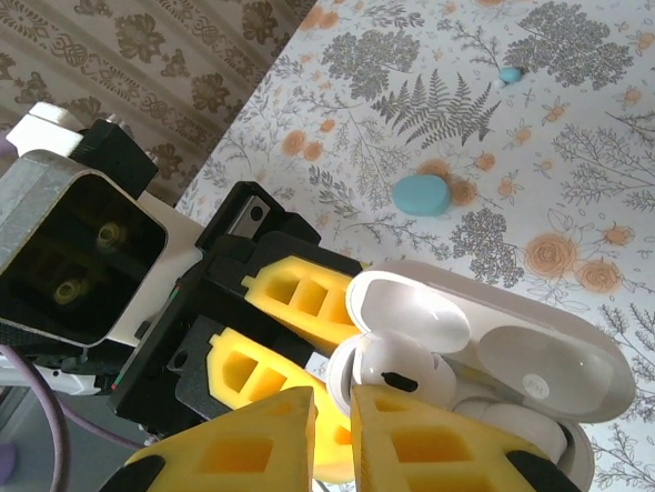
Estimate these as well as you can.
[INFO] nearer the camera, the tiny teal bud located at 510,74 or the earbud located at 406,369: the earbud
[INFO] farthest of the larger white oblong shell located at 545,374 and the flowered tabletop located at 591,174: the flowered tabletop
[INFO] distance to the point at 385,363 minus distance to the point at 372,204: -40.7cm
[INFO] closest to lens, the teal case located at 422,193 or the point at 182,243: the point at 182,243
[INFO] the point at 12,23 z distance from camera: 51.7cm
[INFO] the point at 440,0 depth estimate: 54.0cm
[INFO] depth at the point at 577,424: 9.1cm
